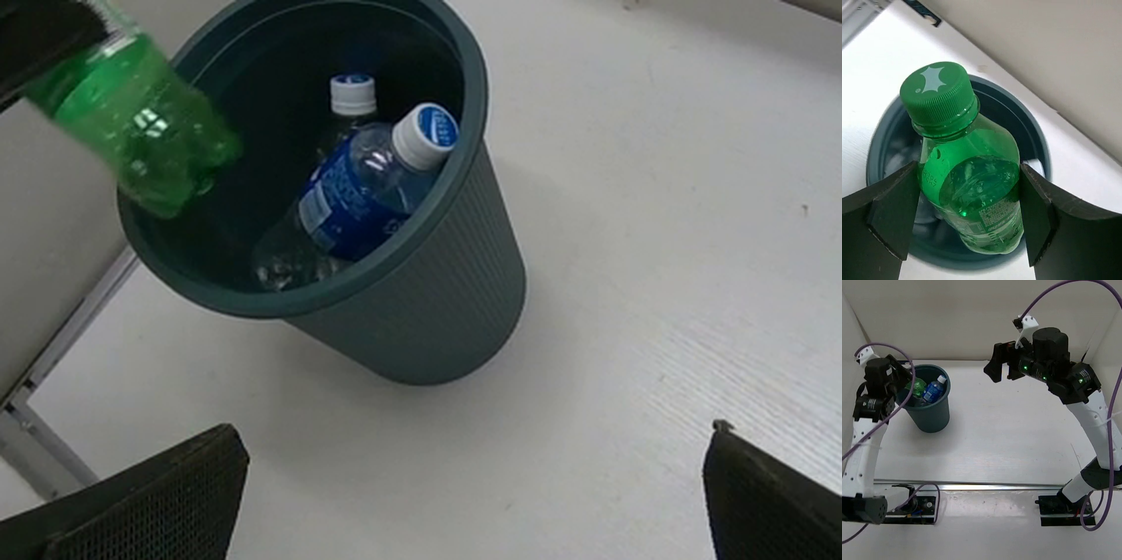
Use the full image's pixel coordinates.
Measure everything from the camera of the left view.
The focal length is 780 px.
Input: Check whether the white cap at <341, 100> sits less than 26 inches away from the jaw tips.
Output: Yep.
